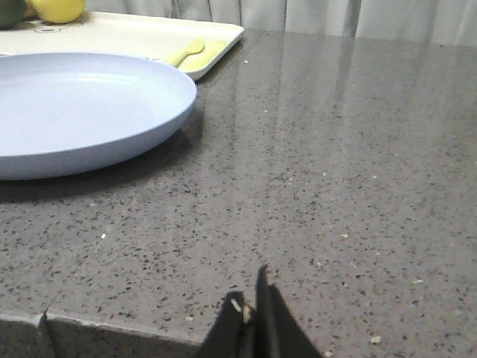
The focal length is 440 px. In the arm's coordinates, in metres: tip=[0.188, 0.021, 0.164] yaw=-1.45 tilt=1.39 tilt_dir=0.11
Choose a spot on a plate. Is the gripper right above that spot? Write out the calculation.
Plate: pixel (47, 115)
Going straight down, the gripper lands: below the picture
Offset right in the picture ≈ -0.167 m
Offset up in the picture ≈ 0.268 m
Picture right, in the arm's axes = (cos(yaw), sin(yaw)) = (cos(-1.45), sin(-1.45)) = (0.121, -0.993)
Picture up, in the arm's axes = (-sin(yaw), cos(yaw)) = (0.993, 0.121)
Move = offset right · picture right + offset up · picture up = -0.167 · (0.121, -0.993) + 0.268 · (0.993, 0.121) = (0.246, 0.198) m
New position = tip + move = (0.188, 0.021) + (0.246, 0.198) = (0.434, 0.219) m
Length of the move = √(0.246² + 0.198²) = 0.316 m
Lined up (within 0.02 m)? 0.316 ≥ 0.02, so no
